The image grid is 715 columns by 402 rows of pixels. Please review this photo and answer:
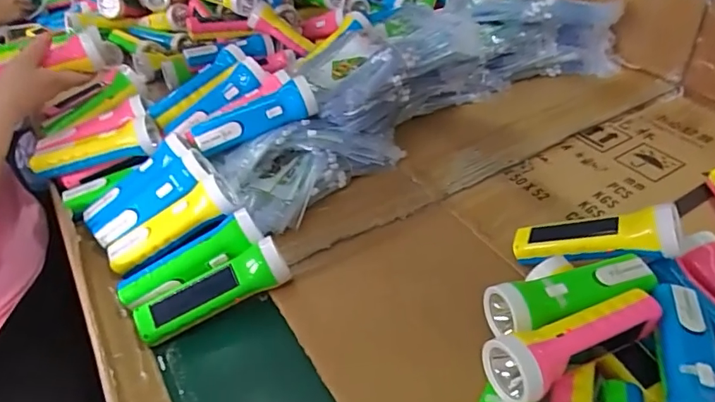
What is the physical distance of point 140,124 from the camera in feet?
2.282

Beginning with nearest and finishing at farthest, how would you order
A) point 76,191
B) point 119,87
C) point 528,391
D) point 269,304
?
point 528,391, point 269,304, point 76,191, point 119,87

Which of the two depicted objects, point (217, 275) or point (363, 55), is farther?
point (363, 55)

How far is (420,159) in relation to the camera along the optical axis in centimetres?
71.7

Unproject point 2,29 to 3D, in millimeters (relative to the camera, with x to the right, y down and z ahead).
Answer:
(-910, -440, 1267)

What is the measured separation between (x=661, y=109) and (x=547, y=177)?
0.257 m

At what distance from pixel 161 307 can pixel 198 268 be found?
5.5 centimetres

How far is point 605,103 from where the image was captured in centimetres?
76.0

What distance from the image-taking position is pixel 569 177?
2.144ft

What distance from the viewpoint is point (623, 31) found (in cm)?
85.1

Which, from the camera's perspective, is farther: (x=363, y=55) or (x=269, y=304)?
(x=363, y=55)

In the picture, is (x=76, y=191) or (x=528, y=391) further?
(x=76, y=191)

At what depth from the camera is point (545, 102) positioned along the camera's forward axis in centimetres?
77.7

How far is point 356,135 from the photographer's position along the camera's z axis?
2.219 feet

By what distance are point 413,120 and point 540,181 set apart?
215mm

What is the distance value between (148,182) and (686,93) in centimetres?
82.3

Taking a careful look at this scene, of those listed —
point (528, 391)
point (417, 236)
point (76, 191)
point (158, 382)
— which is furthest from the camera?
point (76, 191)

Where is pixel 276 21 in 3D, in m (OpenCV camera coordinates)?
(-0.158, -0.351, 0.951)

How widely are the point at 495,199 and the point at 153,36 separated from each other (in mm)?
832

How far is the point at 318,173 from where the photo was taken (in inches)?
25.03

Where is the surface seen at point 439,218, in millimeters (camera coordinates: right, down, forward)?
(105, 22, 619)

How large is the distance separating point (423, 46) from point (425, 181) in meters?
0.197

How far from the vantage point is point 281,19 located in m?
0.955
